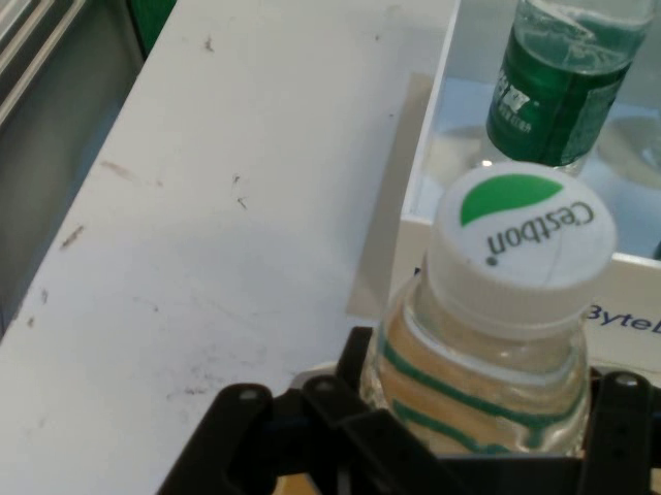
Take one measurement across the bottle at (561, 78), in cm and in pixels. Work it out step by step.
True size ≈ 5.9 cm
Endpoints: (503, 63), (616, 94)
Apparent size = √((616 - 503)² + (94 - 63)²) = 117 px
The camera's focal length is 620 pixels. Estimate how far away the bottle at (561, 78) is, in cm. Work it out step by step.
Depth = focal length · true size / apparent size = 620 · 5.9 / 117 = 31.3 cm
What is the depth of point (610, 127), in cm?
42.6
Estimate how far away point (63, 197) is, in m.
0.633
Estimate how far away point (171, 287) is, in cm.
34.8
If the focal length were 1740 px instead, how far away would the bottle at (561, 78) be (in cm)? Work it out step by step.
Depth = focal length · true size / apparent size = 1740 · 5.9 / 117 = 87.7 cm
